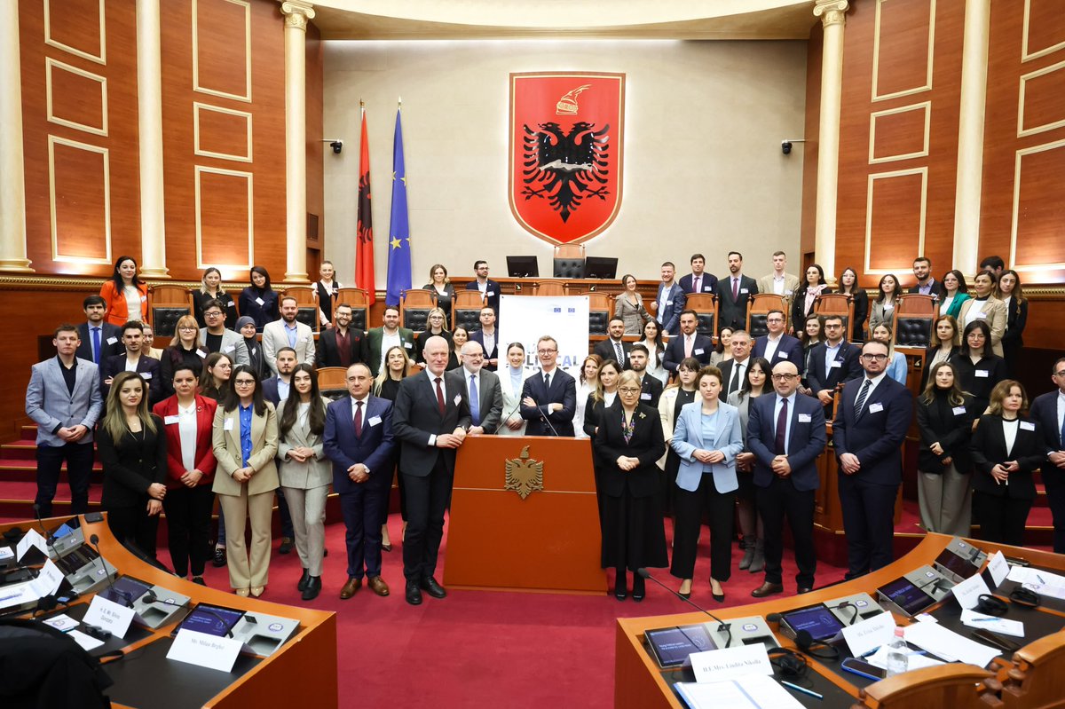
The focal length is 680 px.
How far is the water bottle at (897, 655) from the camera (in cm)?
185.9
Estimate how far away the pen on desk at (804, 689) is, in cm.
181.7
